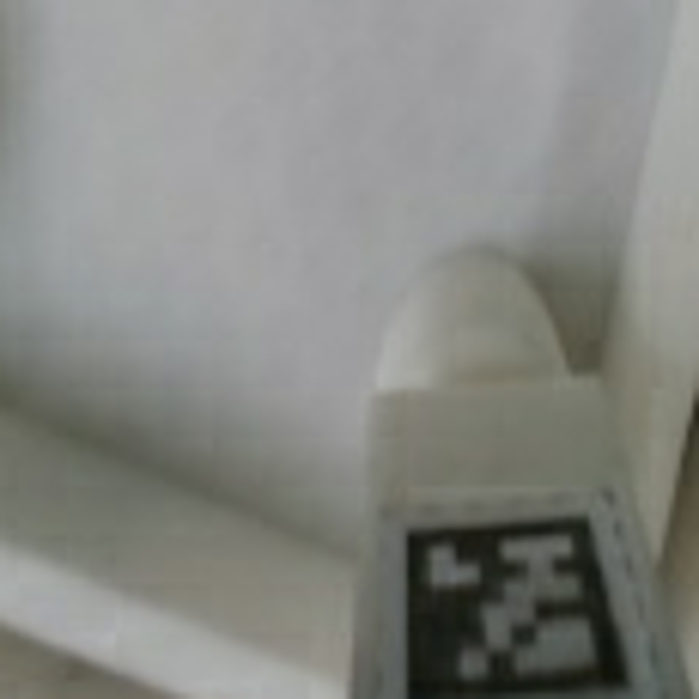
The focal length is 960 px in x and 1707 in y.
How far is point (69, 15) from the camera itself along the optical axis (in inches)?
5.94

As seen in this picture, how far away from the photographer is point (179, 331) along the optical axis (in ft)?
0.518

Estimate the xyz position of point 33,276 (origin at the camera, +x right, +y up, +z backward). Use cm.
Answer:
(-4.9, 0.6, -15.7)

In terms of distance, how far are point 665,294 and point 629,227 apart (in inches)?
0.53

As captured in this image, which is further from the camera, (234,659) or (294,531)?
(294,531)

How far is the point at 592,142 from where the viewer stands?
150 millimetres

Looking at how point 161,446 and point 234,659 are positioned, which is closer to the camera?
point 234,659

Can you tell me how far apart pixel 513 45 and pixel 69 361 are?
0.076 m

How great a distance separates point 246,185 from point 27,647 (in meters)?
0.050

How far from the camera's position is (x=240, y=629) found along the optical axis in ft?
0.467

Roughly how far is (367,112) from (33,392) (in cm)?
5.9

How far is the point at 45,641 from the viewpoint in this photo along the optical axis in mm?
147

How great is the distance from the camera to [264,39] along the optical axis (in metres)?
0.150

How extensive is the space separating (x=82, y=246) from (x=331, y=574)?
1.92 inches

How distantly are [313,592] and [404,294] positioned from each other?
0.100 feet

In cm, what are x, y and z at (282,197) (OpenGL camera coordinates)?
(-1.0, 1.3, -15.4)

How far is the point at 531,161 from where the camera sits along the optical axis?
151mm

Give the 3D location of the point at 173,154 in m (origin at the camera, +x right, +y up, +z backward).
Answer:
(-0.027, 0.017, -0.154)

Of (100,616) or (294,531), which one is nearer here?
(100,616)

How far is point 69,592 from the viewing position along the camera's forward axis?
0.453 feet

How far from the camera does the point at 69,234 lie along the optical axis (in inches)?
6.14
